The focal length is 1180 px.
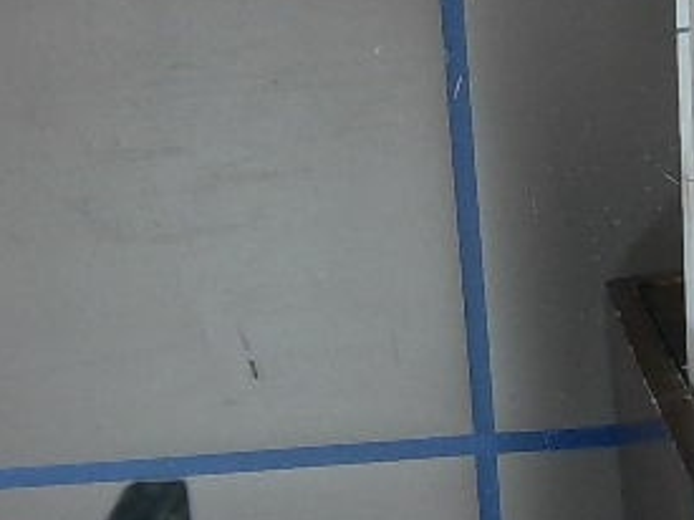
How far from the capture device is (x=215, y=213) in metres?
0.524

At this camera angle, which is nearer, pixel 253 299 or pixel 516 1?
pixel 516 1

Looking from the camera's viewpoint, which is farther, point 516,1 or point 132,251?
point 132,251

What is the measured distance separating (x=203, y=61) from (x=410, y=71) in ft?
0.290

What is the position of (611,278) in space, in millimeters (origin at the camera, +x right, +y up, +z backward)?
(117, -8, -512)

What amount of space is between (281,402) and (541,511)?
0.424ft

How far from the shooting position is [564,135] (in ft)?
1.640

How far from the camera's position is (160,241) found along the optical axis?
1.739ft

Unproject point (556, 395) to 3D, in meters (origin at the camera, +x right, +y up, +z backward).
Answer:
(0.094, -0.061, -0.528)

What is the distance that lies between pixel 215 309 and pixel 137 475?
0.089 metres

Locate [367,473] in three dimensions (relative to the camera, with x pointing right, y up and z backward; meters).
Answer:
(0.010, -0.097, -0.546)

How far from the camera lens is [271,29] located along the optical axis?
0.502 m

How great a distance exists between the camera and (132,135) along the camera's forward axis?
1.705 feet

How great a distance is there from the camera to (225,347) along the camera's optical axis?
1.767 feet

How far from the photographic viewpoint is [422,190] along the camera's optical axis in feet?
1.680

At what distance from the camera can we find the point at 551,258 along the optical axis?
51.3 cm

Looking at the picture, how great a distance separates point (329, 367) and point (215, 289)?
6.1 centimetres

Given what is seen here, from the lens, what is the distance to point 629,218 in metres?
0.505

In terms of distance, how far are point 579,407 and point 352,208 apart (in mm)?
136

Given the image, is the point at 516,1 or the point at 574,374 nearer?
the point at 516,1

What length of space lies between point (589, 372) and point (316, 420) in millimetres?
125
